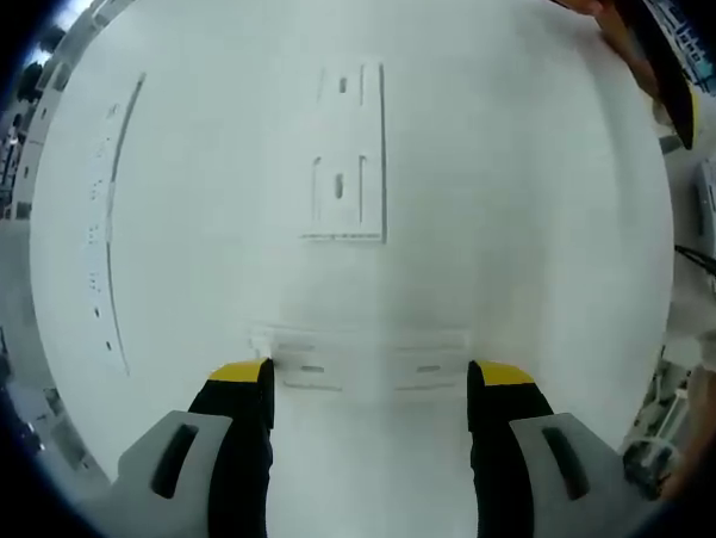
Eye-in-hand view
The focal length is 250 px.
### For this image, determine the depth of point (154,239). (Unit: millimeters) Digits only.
136

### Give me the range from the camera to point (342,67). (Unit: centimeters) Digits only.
12.0

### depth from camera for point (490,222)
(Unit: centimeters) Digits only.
12.4

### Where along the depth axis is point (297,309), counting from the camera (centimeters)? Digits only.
13.3

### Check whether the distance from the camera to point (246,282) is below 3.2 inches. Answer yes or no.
no

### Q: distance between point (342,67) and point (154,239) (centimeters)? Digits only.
17.1

